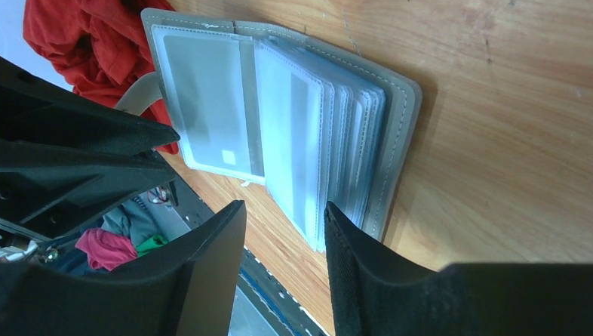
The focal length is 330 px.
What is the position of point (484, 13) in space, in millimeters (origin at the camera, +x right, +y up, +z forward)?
(50, 41, 85)

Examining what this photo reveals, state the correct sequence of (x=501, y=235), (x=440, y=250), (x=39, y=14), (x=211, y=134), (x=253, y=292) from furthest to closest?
(x=253, y=292) → (x=39, y=14) → (x=211, y=134) → (x=440, y=250) → (x=501, y=235)

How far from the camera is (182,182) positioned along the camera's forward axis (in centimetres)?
43.3

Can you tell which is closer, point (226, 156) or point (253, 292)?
point (226, 156)

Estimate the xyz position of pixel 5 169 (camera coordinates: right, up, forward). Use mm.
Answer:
(-130, -1, 143)

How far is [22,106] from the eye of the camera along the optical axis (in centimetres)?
16.9

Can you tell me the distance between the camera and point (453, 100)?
0.102 meters

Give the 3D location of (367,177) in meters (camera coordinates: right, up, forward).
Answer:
(0.030, -0.004, 0.137)

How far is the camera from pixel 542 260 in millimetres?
104

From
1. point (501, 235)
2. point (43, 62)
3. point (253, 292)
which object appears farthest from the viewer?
point (43, 62)

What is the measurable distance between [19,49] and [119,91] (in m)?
0.415

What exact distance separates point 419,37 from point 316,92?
39 mm

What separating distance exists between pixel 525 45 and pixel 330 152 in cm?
7.1

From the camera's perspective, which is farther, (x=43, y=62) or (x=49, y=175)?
(x=43, y=62)

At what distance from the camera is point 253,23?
0.153 metres

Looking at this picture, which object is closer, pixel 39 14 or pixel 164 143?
pixel 164 143

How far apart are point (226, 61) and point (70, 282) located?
14.4 cm

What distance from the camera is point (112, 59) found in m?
0.288

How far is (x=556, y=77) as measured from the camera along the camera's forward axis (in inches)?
3.14

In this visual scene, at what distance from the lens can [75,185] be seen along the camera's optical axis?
0.170 meters

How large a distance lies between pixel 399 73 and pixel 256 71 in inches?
3.01

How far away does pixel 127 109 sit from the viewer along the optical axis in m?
0.207

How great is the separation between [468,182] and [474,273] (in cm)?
8.9
